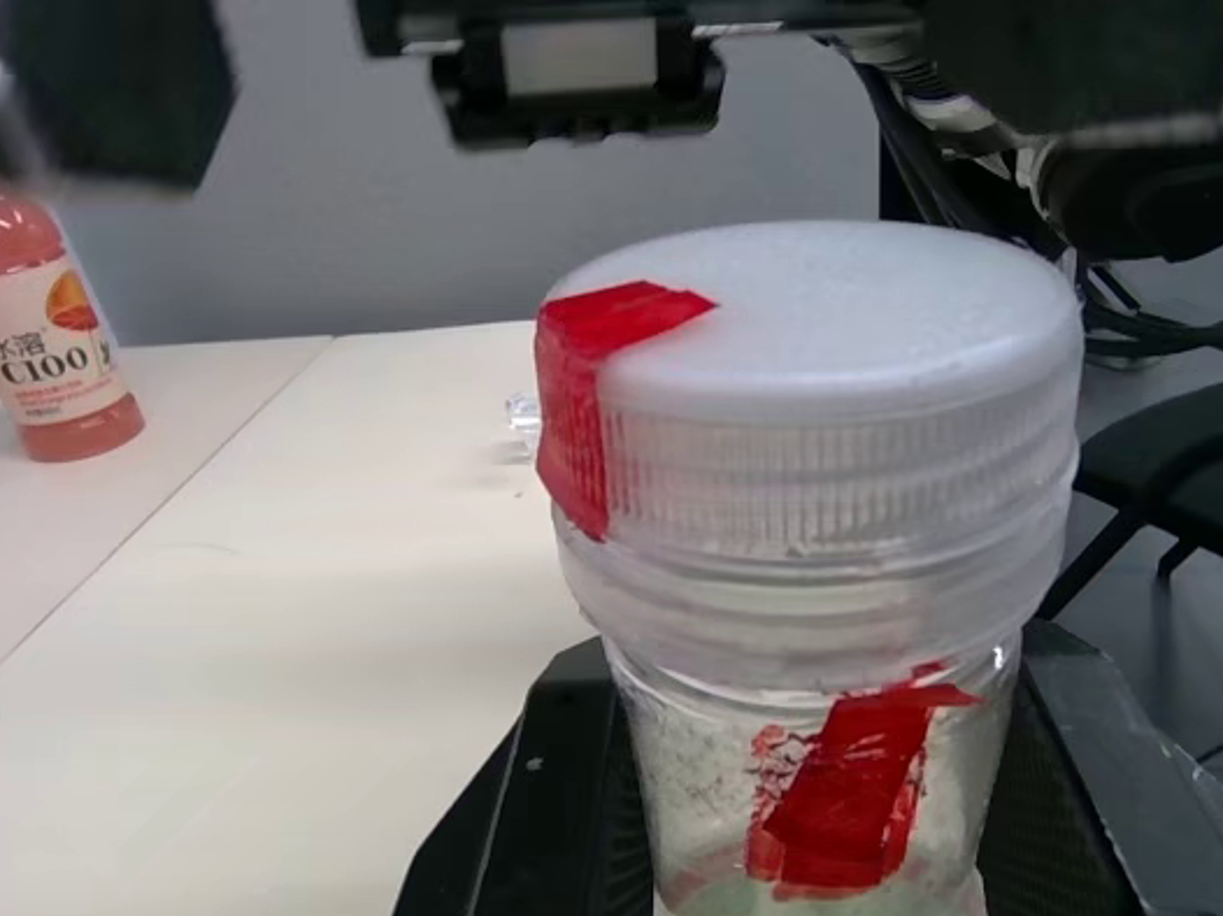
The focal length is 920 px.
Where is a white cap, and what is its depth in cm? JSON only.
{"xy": [866, 412], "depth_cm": 5.3}
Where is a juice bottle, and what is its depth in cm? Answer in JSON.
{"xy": [45, 349], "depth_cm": 48.5}
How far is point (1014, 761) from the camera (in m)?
0.070
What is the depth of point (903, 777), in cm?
6.7
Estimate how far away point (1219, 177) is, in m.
0.232
